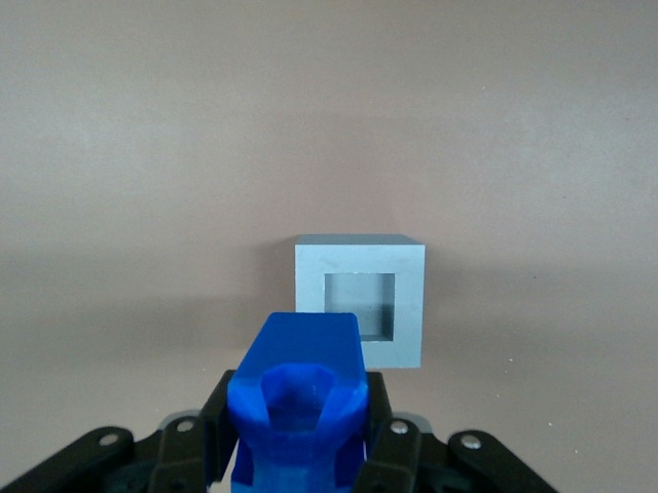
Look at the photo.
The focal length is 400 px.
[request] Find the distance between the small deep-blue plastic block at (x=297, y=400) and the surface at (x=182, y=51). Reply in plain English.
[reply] 30.3 centimeters or so.
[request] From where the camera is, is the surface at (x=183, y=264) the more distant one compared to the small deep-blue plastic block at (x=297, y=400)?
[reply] yes
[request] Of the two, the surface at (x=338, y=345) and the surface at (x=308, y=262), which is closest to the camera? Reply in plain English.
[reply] It looks like the surface at (x=338, y=345) is nearer.
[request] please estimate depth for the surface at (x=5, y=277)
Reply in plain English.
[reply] 34.2 centimeters or so.
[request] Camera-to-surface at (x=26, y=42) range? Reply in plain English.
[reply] 31.8 centimeters.
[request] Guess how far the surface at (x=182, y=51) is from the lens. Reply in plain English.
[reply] It's 32.5 centimeters away.
